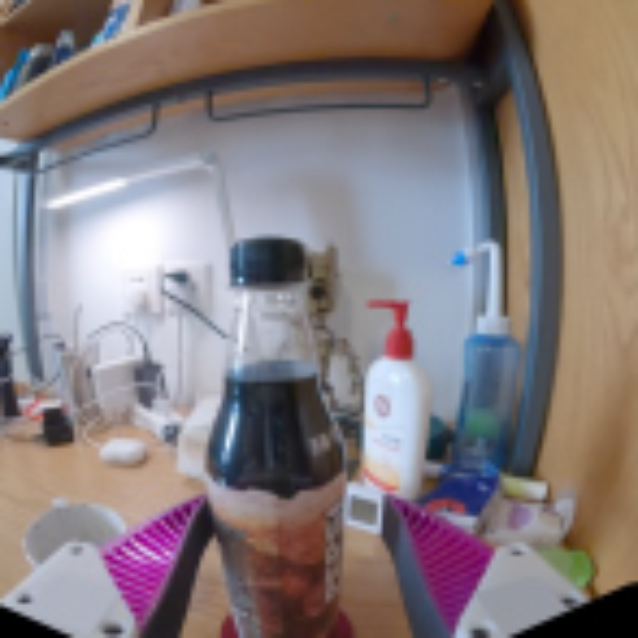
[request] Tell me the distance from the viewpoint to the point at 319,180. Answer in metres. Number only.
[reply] 0.571
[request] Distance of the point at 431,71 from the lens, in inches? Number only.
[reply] 16.0
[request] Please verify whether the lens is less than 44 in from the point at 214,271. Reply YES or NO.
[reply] YES
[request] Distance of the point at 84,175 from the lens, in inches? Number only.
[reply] 24.2
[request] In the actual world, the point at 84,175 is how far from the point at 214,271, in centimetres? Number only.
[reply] 36.3
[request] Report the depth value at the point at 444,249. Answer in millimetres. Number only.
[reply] 563
